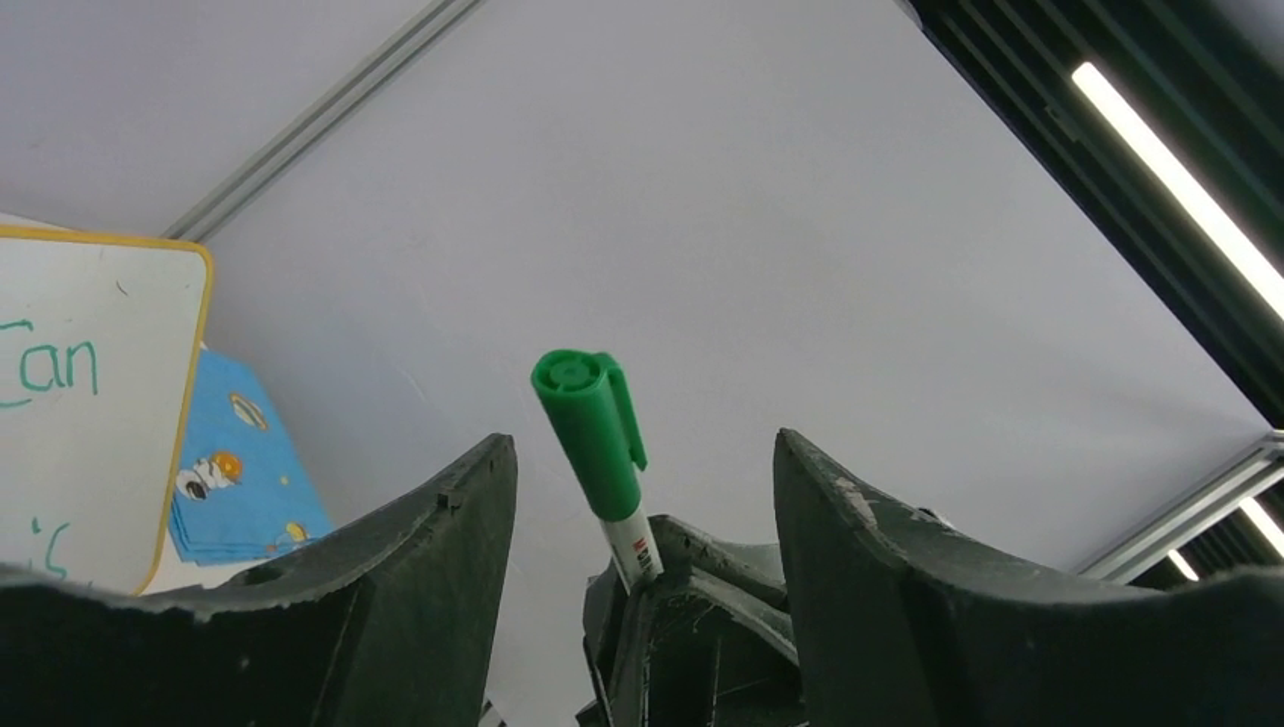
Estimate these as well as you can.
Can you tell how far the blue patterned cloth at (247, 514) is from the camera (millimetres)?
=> 673
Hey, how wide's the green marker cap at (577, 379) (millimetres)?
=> 13
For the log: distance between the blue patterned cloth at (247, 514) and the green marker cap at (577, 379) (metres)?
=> 0.716
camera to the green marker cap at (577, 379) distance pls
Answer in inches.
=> 4.1
